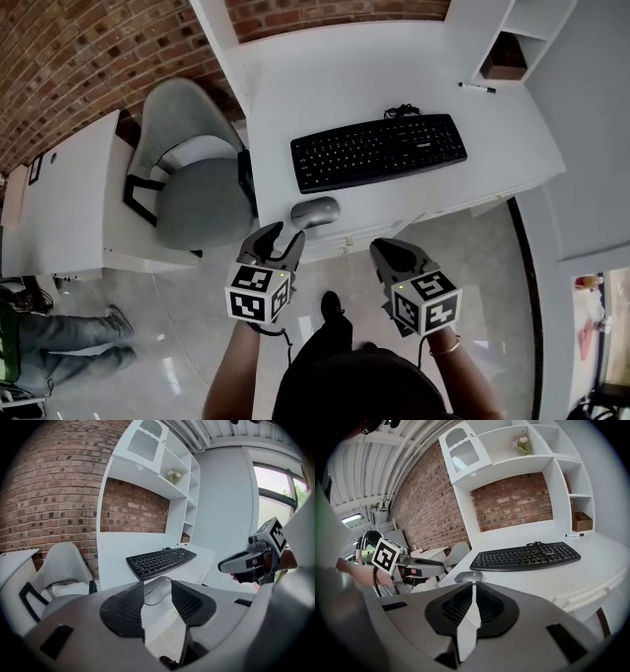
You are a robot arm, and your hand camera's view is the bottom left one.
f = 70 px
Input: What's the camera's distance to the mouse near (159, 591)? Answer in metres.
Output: ~0.16 m.
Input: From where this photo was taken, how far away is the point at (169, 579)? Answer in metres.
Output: ~0.21 m.
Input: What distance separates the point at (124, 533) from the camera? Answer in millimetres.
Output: ~600 mm.
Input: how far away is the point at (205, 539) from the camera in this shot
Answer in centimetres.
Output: ~98 cm.
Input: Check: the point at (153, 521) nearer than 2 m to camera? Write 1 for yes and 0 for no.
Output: 1
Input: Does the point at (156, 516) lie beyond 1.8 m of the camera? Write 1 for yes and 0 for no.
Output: 0
